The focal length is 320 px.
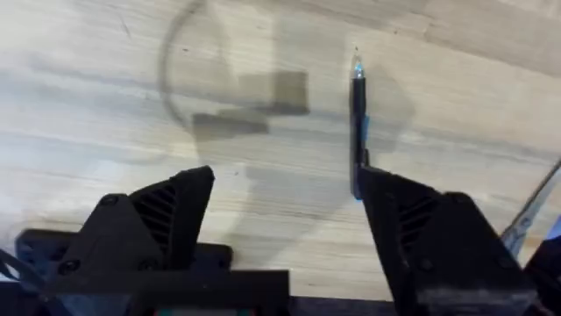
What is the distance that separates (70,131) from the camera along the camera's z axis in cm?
27.2

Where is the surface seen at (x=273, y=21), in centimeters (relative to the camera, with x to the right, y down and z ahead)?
(-0.9, -10.6, 25.9)

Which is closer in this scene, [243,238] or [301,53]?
[301,53]

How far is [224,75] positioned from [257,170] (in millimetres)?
97

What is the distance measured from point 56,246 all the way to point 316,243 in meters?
0.259

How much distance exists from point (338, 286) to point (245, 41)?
12.13 inches

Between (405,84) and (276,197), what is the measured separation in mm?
166

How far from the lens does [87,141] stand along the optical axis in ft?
0.911

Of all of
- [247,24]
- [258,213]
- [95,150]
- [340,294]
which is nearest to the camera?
[247,24]

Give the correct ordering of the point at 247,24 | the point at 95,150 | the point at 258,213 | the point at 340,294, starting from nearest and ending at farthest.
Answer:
the point at 247,24, the point at 95,150, the point at 258,213, the point at 340,294

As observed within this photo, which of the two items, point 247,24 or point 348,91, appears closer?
point 247,24

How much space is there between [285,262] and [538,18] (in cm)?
34.8

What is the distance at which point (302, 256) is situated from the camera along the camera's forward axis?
0.370 meters

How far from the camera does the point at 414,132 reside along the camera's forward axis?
0.322 metres

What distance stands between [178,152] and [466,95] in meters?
0.281

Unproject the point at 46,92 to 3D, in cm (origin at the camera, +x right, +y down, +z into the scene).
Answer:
(-19.0, -4.9, 25.6)

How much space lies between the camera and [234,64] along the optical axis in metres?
0.269

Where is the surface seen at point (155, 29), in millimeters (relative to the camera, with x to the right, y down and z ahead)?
(-100, -96, 249)

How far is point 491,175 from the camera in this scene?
0.361m

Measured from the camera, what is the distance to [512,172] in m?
0.363

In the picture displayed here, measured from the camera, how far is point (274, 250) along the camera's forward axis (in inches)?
14.18

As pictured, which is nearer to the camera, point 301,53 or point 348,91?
point 301,53

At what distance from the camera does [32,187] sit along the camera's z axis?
0.944ft
